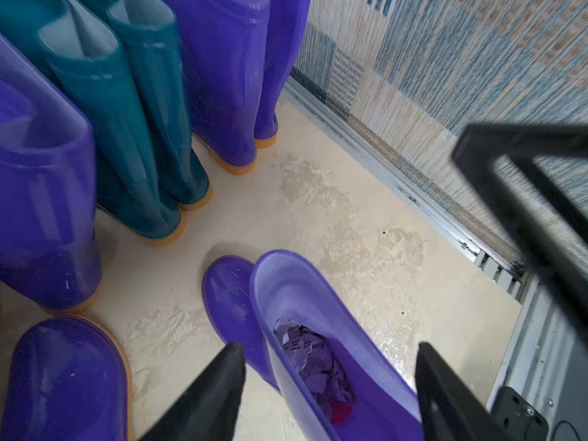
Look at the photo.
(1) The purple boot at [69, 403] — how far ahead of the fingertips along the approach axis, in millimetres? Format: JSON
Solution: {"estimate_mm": 82}
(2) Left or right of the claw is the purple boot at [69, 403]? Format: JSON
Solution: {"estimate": "left"}
